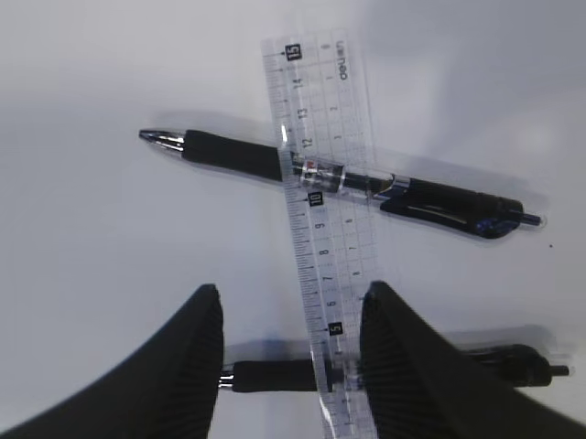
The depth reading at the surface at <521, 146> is 16.7 centimetres.
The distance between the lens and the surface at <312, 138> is 15.9 centimetres.
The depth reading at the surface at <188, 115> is 16.2 centimetres.
